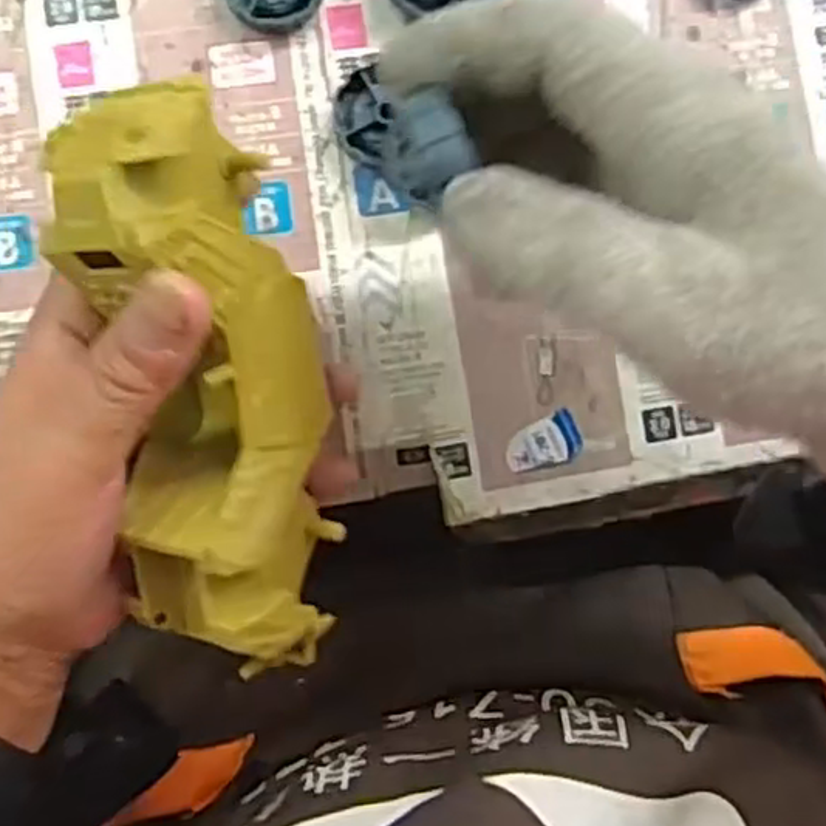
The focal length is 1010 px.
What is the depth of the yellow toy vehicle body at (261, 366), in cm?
28.9
